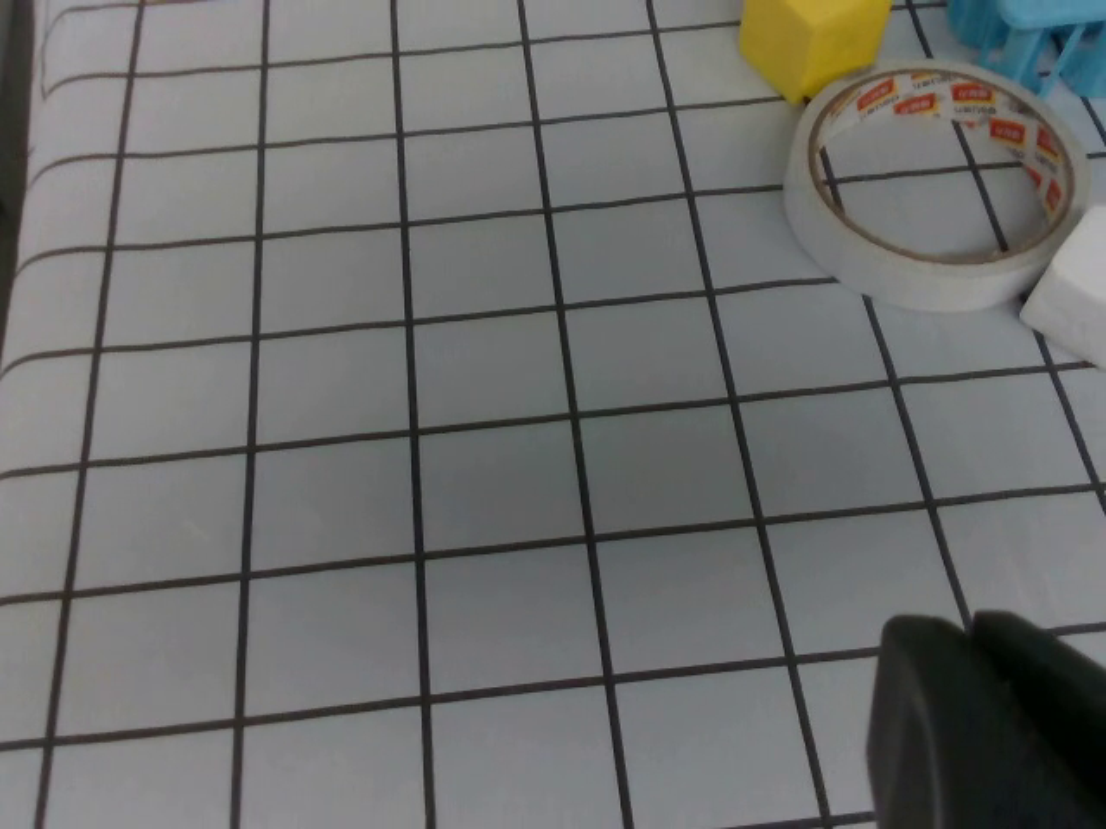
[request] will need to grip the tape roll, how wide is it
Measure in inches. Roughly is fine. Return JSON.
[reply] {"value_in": 4}
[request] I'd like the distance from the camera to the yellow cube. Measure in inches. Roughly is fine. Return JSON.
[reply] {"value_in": 15}
